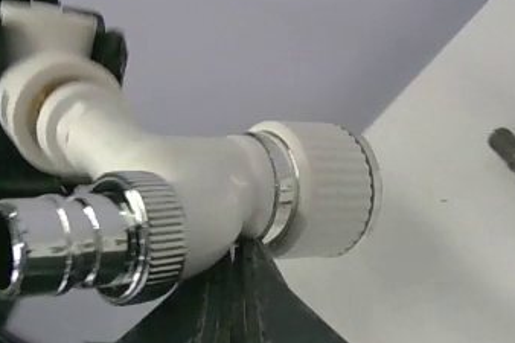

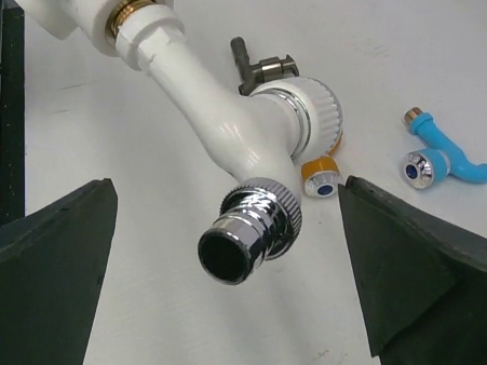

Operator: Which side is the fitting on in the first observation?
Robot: left
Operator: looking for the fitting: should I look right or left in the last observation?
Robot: right
